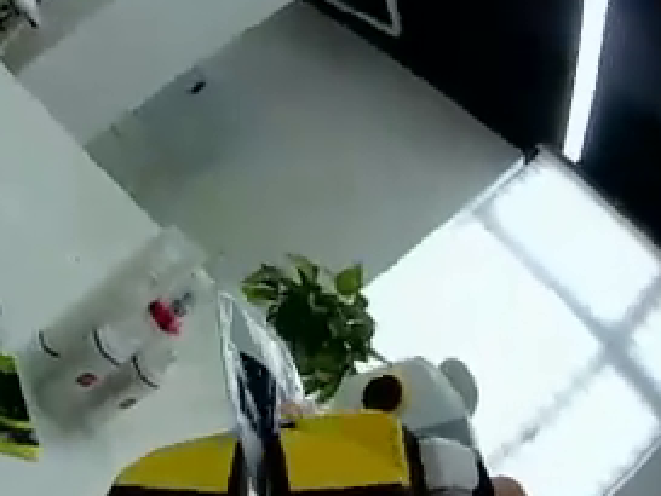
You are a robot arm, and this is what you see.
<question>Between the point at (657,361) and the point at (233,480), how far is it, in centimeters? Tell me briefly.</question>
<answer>It's about 295 cm.</answer>
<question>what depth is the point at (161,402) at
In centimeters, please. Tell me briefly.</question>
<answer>Depth: 60 cm.</answer>
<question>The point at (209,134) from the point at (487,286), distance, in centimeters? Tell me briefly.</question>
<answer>Roughly 206 cm.</answer>
